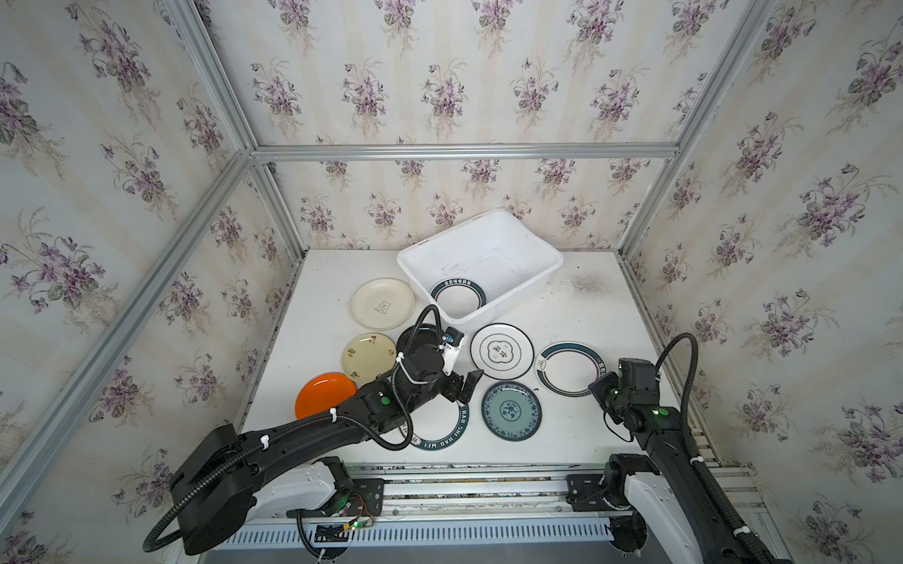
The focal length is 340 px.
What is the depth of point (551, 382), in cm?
90.2
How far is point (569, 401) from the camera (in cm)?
88.2
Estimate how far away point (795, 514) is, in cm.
67.7
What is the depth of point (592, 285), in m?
1.157
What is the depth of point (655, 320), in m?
1.119
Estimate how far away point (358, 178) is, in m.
1.102
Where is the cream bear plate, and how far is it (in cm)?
(380, 303), 108.1 cm
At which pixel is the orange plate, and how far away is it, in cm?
(316, 396), 87.7 cm
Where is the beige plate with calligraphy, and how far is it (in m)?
(363, 354), 0.970 m
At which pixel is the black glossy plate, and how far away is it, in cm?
(423, 347), 61.9 cm
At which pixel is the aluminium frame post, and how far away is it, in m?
(268, 184), 1.028 m
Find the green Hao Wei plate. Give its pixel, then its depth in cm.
(441, 422), 84.0 cm
